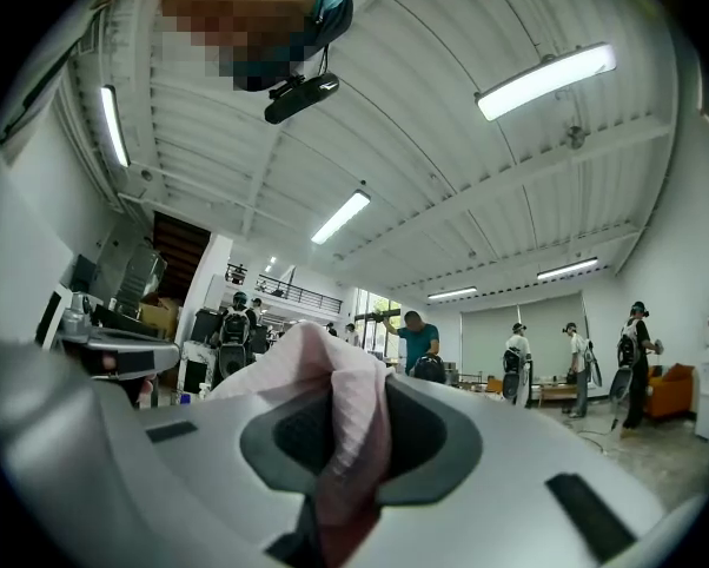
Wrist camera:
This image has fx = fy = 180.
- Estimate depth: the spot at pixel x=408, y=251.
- 3.06 m
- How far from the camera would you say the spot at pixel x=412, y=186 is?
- 1.82 m
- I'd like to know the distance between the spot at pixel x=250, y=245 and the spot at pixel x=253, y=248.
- 0.09 m
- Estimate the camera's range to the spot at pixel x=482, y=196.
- 1.49 m
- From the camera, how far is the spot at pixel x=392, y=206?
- 2.16 m
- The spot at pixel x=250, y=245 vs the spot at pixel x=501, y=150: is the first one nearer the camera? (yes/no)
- no
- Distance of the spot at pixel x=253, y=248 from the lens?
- 3.04 m
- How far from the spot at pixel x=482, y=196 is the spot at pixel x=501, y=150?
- 0.51 m
